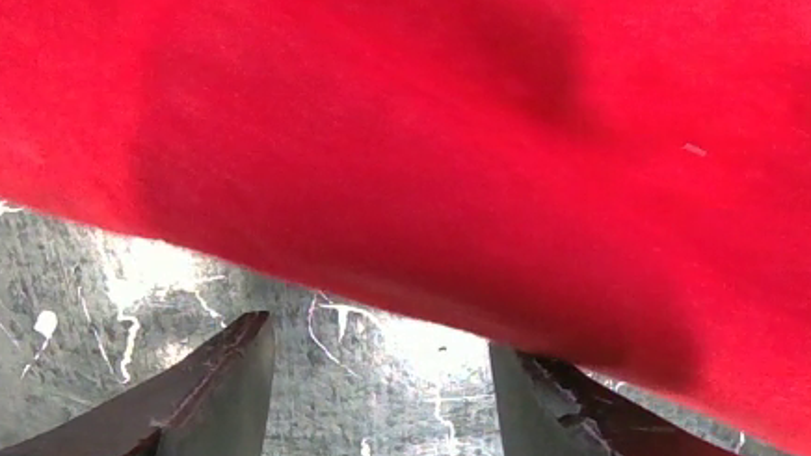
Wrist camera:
From the fingertips, the distance to the red cloth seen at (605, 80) comes to 6.7 cm.
